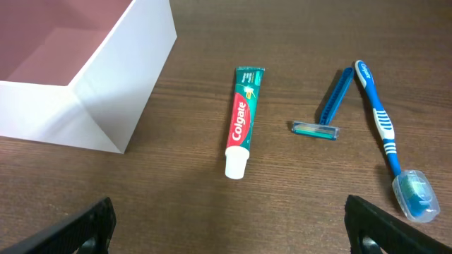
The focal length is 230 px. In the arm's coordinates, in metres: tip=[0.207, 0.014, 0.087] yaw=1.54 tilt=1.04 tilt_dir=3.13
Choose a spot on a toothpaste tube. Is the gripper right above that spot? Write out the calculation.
Toothpaste tube: pixel (248, 74)
Where the gripper would land: (226, 244)
Gap right in the image ≈ 0.025 m
Gap up in the image ≈ 0.172 m
Image right, in the arm's axes = (cos(yaw), sin(yaw)) = (cos(1.54), sin(1.54)) = (0.031, 1.000)
Image up, in the arm's axes = (-sin(yaw), cos(yaw)) = (-1.000, 0.031)
Move = gap right × image right + gap up × image up = 0.025 × (0.031, 1.000) + 0.172 × (-1.000, 0.031) = (-0.171, 0.030) m
Goal = tip + move = (0.207, 0.014) + (-0.171, 0.030) = (0.036, 0.044) m
Length of the move = √((-0.171)² + 0.030²) = 0.174 m
Lined up (within 0.02 m)? 0.174 ≥ 0.02, so no
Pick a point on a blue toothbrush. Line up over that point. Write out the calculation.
Blue toothbrush: pixel (412, 187)
Where the gripper would land: (226, 244)
Gap right in the image ≈ 0.143 m
Gap up in the image ≈ 0.037 m
Image right, in the arm's axes = (cos(yaw), sin(yaw)) = (cos(1.54), sin(1.54)) = (0.031, 1.000)
Image up, in the arm's axes = (-sin(yaw), cos(yaw)) = (-1.000, 0.031)
Move = gap right × image right + gap up × image up = 0.143 × (0.031, 1.000) + 0.037 × (-1.000, 0.031) = (-0.033, 0.144) m
Goal = tip + move = (0.207, 0.014) + (-0.033, 0.144) = (0.174, 0.158) m
Length of the move = √((-0.033)² + 0.144²) = 0.148 m
Lined up already (within 0.02 m)? 0.148 ≥ 0.02, so no
